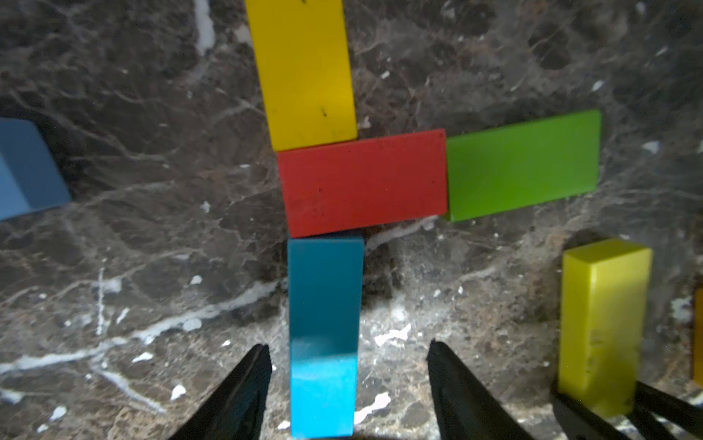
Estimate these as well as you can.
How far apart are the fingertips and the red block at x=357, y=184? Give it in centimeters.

Around 6.1 centimetres.

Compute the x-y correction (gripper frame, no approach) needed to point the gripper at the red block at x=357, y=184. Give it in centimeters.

0.4 centimetres to the right, then 5.7 centimetres up.

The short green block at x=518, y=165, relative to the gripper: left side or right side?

Right.

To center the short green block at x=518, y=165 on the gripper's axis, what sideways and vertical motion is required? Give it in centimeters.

6.4 centimetres to the right, then 6.2 centimetres up.

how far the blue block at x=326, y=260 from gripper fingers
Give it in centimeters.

Around 3.6 centimetres.

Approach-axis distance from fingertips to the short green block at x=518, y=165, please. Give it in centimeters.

Around 2.7 centimetres.

